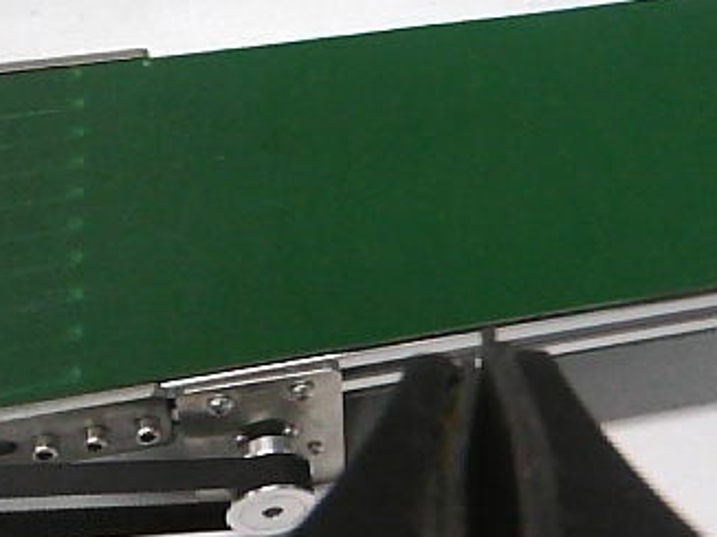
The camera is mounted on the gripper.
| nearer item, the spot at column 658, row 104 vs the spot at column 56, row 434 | spot at column 56, row 434 |
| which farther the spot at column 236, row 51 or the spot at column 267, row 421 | spot at column 236, row 51 |
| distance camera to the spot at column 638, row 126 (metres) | 0.387 |
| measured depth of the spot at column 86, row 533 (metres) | 0.338 |
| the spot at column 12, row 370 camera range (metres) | 0.334 |
